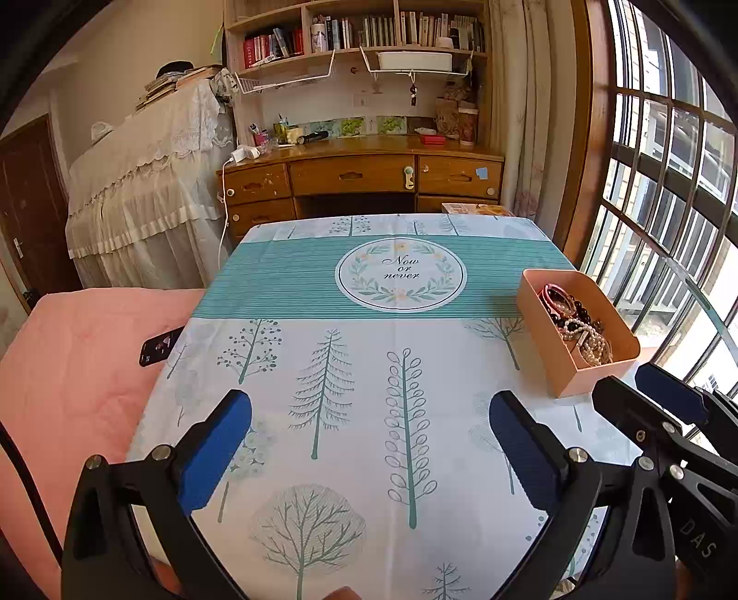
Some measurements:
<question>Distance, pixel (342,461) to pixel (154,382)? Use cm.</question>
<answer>The distance is about 47.9 cm.</answer>
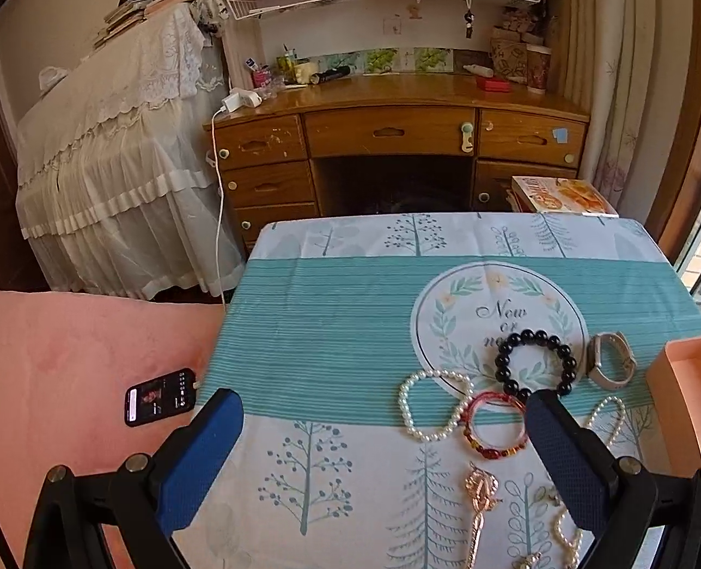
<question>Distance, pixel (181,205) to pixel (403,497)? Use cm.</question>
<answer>The distance is about 112.9 cm.</answer>
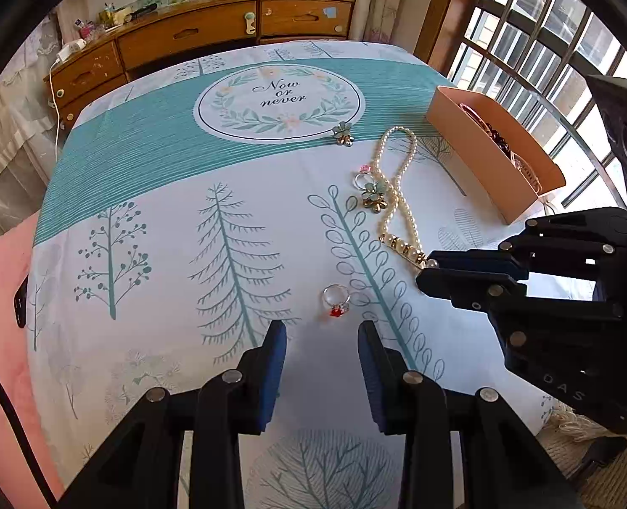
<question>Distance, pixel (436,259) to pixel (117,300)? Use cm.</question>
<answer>The distance is about 21.4 cm.</answer>
